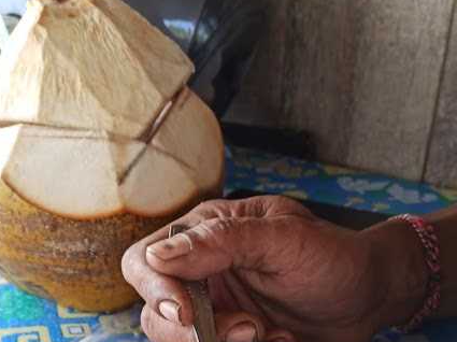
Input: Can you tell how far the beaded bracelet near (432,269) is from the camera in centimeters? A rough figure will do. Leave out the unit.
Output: 73
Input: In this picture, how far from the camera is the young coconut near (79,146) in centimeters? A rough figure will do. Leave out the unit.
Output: 68
